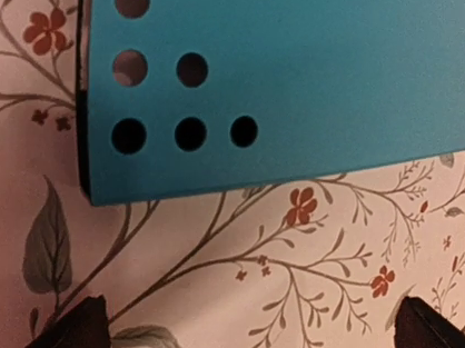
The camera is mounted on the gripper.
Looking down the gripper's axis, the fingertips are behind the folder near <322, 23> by 0.046 m.
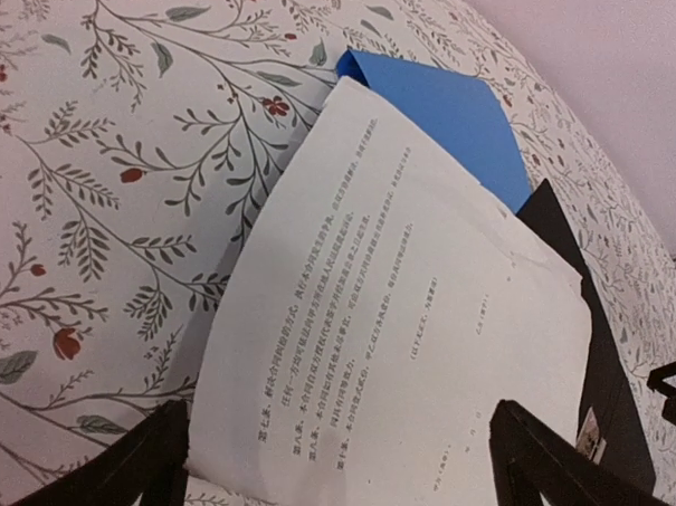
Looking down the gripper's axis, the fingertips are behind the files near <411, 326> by 0.087 m.
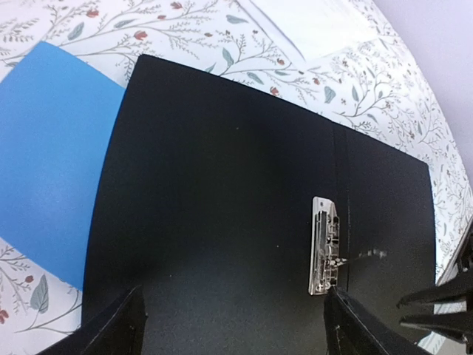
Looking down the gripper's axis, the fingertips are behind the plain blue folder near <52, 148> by 0.093 m.
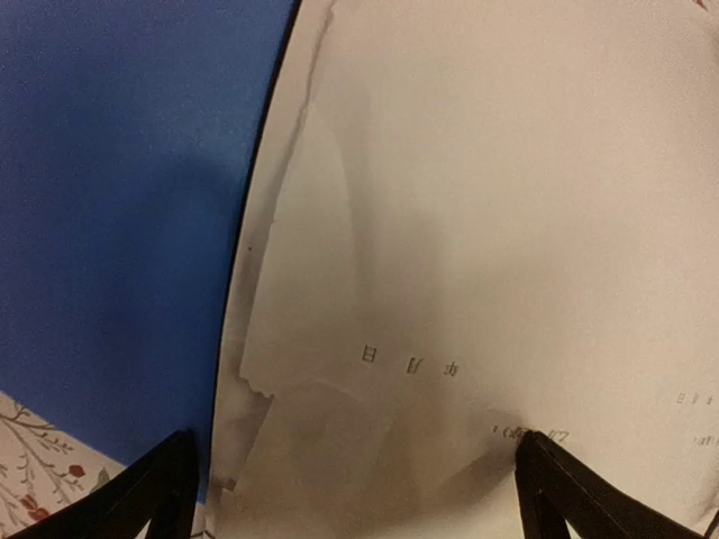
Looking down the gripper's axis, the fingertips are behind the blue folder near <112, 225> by 0.020 m.
